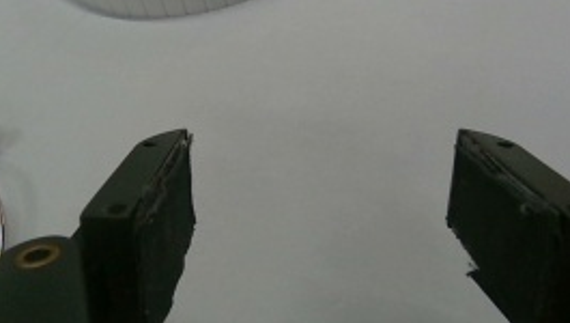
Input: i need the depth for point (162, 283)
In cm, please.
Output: 8 centimeters
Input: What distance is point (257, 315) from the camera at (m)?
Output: 0.14 meters
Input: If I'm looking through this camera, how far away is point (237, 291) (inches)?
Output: 6 inches
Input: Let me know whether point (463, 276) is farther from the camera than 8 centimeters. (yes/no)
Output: yes
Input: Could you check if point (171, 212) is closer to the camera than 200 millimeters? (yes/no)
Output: yes
